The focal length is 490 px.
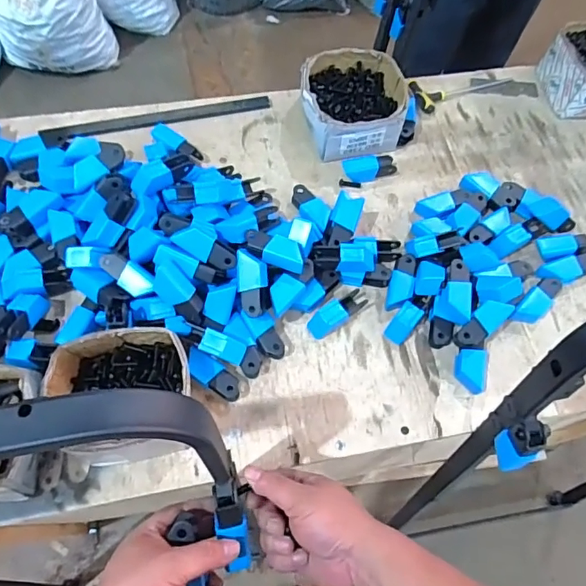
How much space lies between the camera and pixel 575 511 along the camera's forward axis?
4.200ft

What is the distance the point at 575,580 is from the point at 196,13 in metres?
2.61

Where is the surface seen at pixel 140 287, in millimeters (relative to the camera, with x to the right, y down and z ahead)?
(-194, -7, 627)

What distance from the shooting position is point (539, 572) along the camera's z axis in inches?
49.54

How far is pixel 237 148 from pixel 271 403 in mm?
429

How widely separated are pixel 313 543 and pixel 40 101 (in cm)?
214.0

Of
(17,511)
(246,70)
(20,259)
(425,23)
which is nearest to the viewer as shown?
(17,511)

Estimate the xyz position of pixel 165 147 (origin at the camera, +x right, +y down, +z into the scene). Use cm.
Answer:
(-19.5, -22.4, 75.6)

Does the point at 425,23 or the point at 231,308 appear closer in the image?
the point at 231,308

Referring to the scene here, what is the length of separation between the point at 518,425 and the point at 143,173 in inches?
21.99

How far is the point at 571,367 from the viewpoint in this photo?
16.72 inches

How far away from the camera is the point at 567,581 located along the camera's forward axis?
1.27m

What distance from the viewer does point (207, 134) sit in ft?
2.70

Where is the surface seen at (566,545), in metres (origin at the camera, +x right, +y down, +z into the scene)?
(0.714, 0.660, 1.288)

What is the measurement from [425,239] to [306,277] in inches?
7.38

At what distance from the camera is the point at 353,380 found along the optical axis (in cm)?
65.3

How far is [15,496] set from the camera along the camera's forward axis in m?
0.55

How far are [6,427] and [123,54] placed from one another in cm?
218.0

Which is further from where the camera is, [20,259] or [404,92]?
[404,92]

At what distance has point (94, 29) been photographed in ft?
6.26

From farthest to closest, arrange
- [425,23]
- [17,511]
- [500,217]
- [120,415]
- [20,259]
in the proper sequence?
[425,23]
[500,217]
[20,259]
[17,511]
[120,415]

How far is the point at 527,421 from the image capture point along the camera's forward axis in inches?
19.72

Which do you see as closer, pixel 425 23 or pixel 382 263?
pixel 382 263
